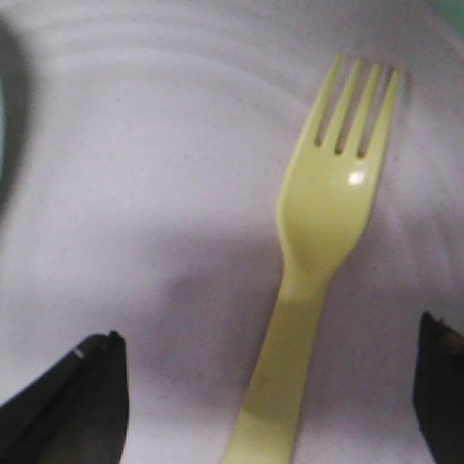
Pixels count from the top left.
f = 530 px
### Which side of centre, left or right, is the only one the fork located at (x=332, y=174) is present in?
Right

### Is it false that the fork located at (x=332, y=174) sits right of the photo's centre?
No

